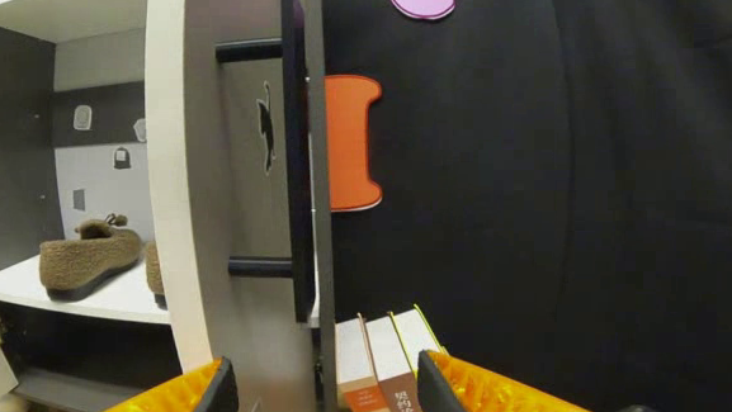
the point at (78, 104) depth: 61.6 cm
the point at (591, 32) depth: 78.9 cm
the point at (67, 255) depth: 39.8 cm
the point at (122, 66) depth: 61.7 cm
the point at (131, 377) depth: 52.1 cm
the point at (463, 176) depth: 85.5 cm
